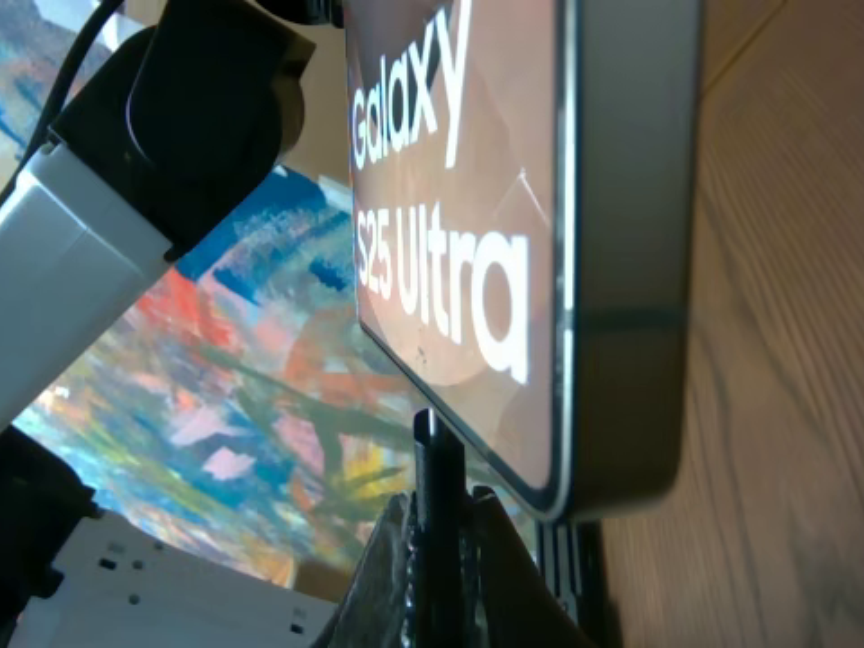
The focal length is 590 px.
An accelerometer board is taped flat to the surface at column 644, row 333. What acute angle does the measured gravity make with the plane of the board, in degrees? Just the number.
3
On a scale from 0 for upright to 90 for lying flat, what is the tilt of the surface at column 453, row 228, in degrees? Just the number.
63
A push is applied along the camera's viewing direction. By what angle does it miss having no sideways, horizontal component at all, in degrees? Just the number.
77
